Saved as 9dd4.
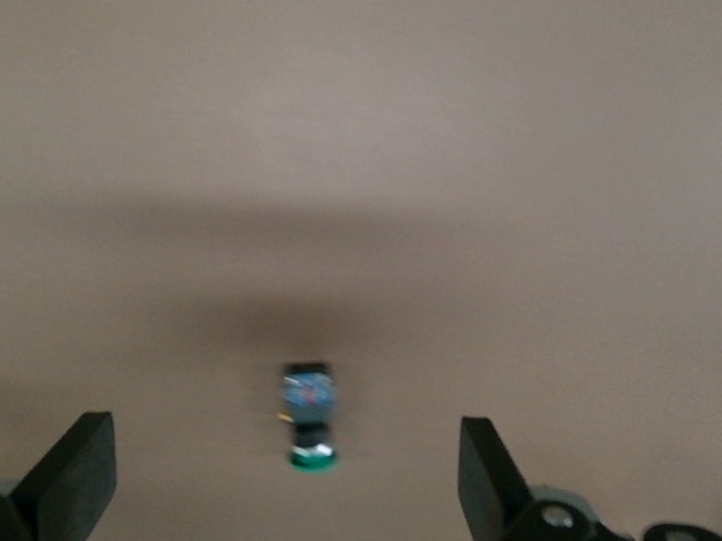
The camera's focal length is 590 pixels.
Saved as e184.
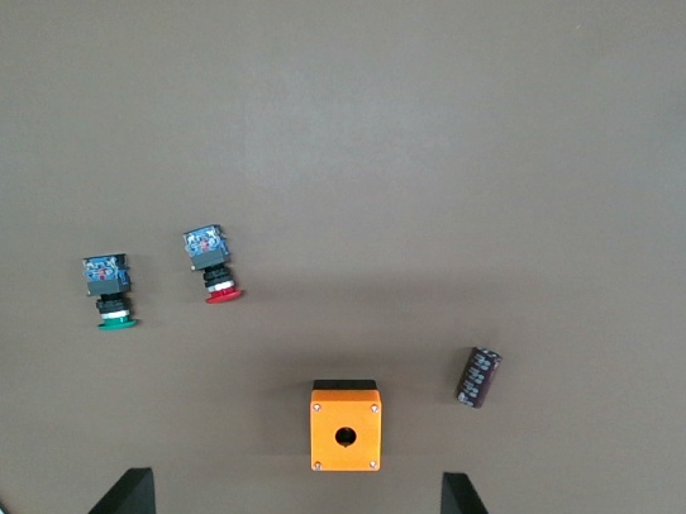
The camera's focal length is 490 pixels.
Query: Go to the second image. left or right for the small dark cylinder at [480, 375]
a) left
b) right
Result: b
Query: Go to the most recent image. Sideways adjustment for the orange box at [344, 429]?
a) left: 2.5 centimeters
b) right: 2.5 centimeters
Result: b
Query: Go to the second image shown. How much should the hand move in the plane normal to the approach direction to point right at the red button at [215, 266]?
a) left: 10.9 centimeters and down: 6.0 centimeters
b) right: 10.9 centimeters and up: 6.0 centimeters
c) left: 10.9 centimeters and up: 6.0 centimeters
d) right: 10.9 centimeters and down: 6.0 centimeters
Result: c
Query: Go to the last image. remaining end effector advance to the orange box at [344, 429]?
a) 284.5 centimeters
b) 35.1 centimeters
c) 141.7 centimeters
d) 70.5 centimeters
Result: b
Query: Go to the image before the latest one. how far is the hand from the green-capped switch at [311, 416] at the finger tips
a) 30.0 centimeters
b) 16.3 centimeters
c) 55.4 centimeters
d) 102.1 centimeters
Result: a
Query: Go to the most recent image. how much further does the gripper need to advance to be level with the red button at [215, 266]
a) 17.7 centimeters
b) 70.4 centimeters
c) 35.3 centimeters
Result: c
